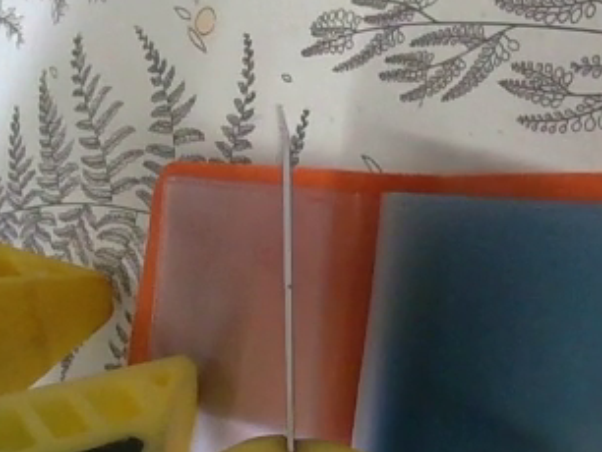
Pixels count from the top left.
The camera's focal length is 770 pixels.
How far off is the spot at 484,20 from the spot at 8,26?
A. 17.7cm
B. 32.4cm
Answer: A
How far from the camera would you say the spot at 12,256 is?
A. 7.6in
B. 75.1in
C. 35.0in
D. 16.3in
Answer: A
